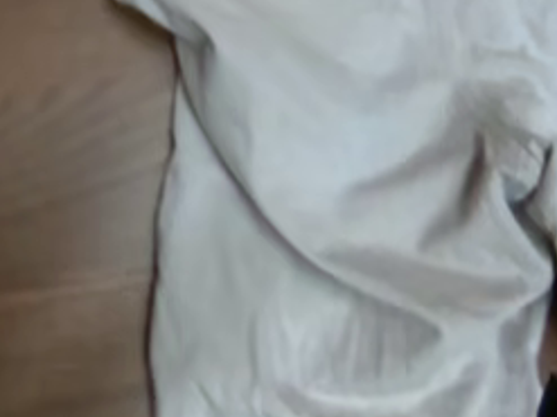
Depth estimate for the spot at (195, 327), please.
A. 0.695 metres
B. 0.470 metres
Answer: B
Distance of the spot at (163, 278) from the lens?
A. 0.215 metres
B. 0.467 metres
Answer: B
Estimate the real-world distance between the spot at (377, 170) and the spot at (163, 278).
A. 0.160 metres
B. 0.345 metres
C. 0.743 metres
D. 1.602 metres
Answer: A
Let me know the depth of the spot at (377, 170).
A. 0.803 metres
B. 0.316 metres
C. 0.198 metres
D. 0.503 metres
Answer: D
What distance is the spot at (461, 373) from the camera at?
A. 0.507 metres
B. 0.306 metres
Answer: A
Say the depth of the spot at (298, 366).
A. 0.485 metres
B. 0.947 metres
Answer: A
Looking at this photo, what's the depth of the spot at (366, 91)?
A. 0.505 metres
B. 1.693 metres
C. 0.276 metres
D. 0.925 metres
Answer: A
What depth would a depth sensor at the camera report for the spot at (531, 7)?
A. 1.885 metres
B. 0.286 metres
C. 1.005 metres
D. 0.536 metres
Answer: D
